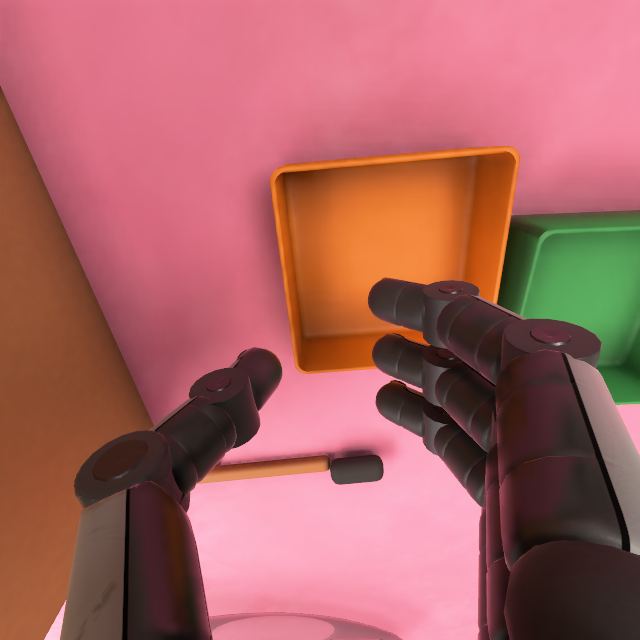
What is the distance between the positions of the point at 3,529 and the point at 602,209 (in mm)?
403

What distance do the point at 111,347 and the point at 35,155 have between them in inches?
5.43

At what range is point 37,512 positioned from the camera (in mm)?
191

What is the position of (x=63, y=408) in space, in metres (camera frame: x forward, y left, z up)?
(0.217, 0.163, -0.056)

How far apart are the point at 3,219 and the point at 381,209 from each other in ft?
0.733

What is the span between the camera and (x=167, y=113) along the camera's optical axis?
0.677 feet

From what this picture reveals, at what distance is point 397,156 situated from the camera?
0.174 m

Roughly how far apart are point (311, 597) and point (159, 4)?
606 mm

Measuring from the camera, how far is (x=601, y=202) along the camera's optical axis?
0.763 ft

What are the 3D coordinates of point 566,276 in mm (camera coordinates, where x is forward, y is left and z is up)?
(253, -183, 32)

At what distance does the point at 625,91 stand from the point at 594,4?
0.052m

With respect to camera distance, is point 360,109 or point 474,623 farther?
point 474,623

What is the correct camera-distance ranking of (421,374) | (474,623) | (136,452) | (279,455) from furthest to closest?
(474,623)
(279,455)
(421,374)
(136,452)

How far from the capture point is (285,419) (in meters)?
0.315

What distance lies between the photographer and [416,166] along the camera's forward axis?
0.716 feet

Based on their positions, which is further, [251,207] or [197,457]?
[251,207]

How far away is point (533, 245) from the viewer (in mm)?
198

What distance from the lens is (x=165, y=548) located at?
66 mm

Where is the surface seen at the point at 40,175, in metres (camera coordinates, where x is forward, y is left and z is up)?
(0.220, 0.181, 0.094)

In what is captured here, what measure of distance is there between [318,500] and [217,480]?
0.110 m

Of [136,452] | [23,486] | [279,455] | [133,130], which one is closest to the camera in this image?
[136,452]

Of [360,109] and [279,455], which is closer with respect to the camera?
[360,109]

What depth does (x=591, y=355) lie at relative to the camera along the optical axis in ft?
0.213
